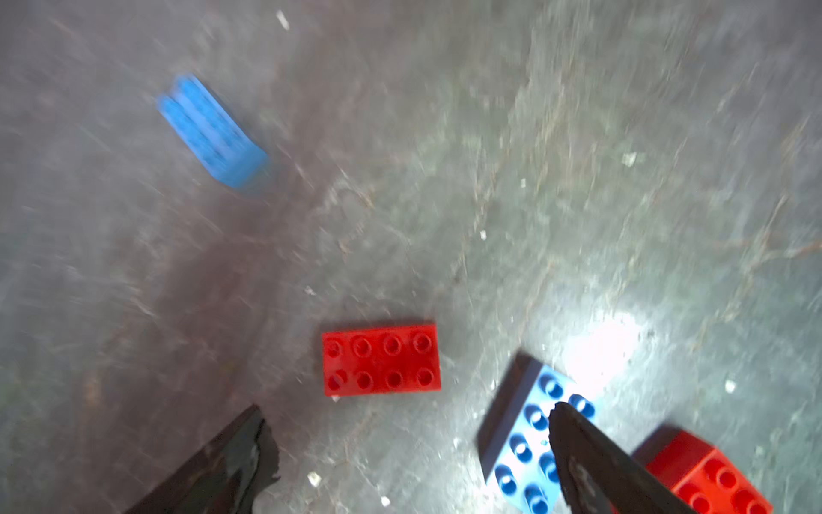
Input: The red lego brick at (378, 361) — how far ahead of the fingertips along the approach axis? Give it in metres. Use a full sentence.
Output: To be level with the red lego brick at (378, 361), the gripper must still advance 0.052 metres.
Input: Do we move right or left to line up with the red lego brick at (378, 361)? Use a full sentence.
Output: Horizontally, the red lego brick at (378, 361) is offset from the gripper to the left.
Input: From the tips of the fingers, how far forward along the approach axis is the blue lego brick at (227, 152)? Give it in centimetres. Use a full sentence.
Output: Moving straight along its axis, the tool tip reaches the level of the blue lego brick at (227, 152) after 12.3 centimetres.
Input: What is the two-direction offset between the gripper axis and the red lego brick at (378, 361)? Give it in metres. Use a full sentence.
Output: The alignment correction needed for the red lego brick at (378, 361) in the tool frame is 0.016 metres left and 0.030 metres down.
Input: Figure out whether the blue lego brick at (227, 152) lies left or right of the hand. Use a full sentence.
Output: Measured against the claw, the blue lego brick at (227, 152) lies left.
